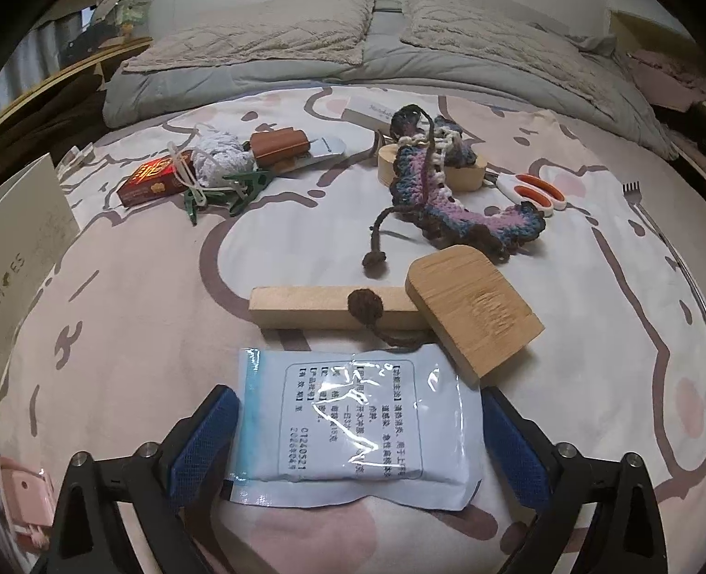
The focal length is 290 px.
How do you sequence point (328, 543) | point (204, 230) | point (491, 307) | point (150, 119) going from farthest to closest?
point (150, 119) > point (204, 230) > point (491, 307) > point (328, 543)

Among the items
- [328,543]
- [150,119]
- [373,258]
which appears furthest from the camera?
[150,119]

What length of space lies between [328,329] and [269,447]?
5.5 cm

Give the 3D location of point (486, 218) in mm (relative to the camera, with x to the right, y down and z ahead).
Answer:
(78, -42, 152)

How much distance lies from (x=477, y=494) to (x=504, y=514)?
0.015 m

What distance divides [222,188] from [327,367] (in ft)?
0.506

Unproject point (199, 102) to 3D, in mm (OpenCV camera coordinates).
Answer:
(-377, -463, 527)

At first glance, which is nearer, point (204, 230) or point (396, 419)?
point (396, 419)

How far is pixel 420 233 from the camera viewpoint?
0.164 metres

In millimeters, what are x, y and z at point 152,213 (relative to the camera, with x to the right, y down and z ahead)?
(-172, -67, 197)

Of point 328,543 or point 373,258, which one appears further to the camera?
point 373,258

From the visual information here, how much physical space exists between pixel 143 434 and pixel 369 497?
0.097 meters

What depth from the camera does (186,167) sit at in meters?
0.187

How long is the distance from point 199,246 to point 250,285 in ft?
0.185

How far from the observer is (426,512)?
0.239 ft

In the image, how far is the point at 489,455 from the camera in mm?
84

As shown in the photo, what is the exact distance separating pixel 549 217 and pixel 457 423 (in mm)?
179

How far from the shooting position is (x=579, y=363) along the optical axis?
0.342ft

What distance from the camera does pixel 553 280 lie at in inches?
5.45

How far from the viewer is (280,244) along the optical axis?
0.521ft

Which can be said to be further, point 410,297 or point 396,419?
point 410,297

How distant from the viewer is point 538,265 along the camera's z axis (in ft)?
0.480

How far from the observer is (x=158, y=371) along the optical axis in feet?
0.348
